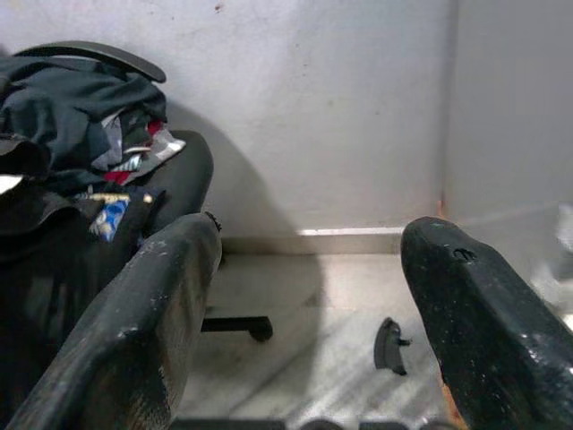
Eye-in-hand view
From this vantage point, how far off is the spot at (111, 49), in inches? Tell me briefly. 27.2 inches.
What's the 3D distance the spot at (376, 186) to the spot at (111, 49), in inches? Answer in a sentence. I get 24.8 inches.
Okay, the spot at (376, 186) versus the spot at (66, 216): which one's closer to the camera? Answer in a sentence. The spot at (66, 216) is closest.
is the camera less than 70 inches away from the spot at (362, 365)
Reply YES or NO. YES
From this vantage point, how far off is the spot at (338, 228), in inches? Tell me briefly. 38.7 inches or so.
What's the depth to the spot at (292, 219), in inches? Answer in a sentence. I'd say 38.9 inches.
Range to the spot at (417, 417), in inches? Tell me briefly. 28.7 inches or so.
